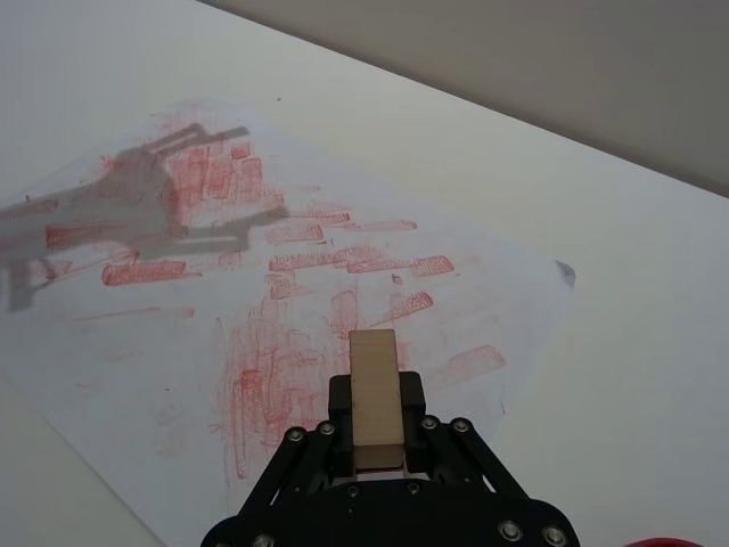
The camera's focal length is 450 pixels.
**Question:** What is the depth value of the sheet @ <137, 341>?
1) 11.2 cm
2) 3.4 cm
3) 6.2 cm
4) 20.3 cm
**Answer:** 4

**Question:** Estimate how far the surface at <288, 325> lies from the sheet @ <137, 341> in the physical scene.
1) 6.9 cm
2) 4.9 cm
**Answer:** 1

**Question:** Now find how far the surface at <342, 215> is from the surface at <25, 496>.
1) 9.4 cm
2) 36.1 cm
3) 18.4 cm
4) 70.9 cm
**Answer:** 3

**Question:** Work out whether the surface at <342, 215> or the surface at <288, 325> is the more distant one.
1) the surface at <288, 325>
2) the surface at <342, 215>
**Answer:** 2

**Question:** what depth is the surface at <25, 496> at
1) 10.1 cm
2) 16.3 cm
**Answer:** 2

**Question:** Give an estimate of the distance between the surface at <238, 229> and the surface at <152, 514>.
1) 14.0 cm
2) 26.0 cm
**Answer:** 1

**Question:** how much deeper in the frame is the surface at <288, 71> than the surface at <152, 514>
1) 9.9 cm
2) 19.0 cm
3) 5.2 cm
**Answer:** 2

